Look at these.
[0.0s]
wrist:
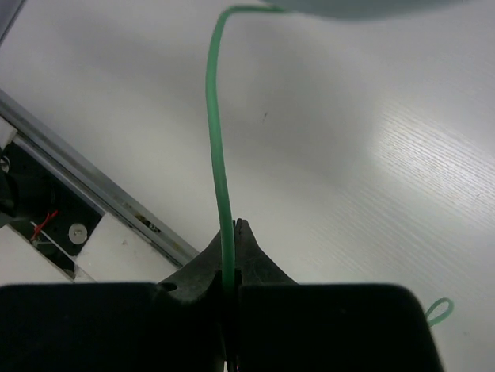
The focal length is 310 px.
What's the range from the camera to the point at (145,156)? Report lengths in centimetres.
42.1 centimeters

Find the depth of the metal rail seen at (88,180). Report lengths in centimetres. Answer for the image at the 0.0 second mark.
44.1 centimeters

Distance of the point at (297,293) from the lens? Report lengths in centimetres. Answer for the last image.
3.3 centimeters

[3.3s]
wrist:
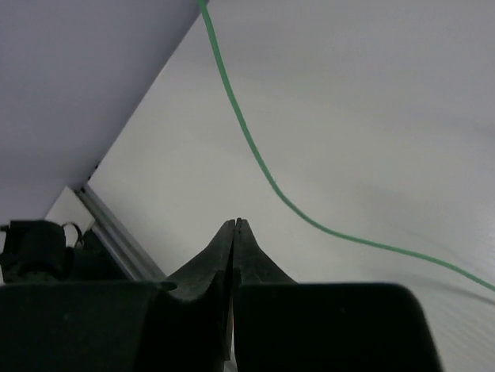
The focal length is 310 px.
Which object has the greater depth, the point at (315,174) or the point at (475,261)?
The point at (315,174)

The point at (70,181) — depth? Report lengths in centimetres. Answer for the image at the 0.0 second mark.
44.5 centimeters

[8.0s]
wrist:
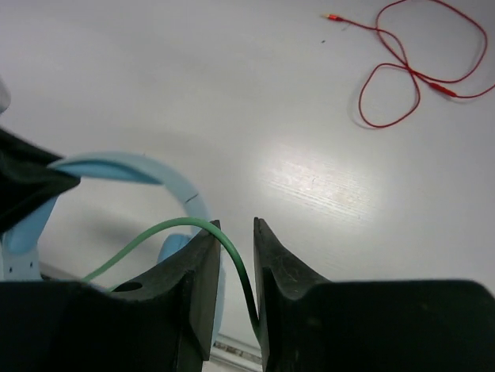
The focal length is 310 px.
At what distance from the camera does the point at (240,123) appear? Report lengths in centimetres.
47.1 centimeters

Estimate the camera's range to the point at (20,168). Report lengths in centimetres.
20.9 centimeters

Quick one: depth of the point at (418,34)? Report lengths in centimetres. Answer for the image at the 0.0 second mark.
34.9 centimeters

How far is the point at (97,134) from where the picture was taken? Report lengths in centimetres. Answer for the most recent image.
46.1 centimeters

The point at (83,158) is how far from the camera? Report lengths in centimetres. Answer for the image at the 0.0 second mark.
44.5 centimeters

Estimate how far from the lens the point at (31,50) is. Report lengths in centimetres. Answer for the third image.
48.7 centimeters

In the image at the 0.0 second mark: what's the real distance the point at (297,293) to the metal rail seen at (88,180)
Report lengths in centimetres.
46.9 centimeters

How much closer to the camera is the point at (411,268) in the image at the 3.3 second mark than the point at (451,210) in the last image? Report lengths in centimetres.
17.5 centimeters

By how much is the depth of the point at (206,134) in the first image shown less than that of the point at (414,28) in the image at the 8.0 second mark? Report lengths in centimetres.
11.3 centimeters

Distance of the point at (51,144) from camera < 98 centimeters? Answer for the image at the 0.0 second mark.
Yes

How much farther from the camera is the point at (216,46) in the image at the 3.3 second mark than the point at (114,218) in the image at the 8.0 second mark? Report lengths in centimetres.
15.8 centimeters

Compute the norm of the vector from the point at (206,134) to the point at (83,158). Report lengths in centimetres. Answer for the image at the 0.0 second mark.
19.0 centimeters

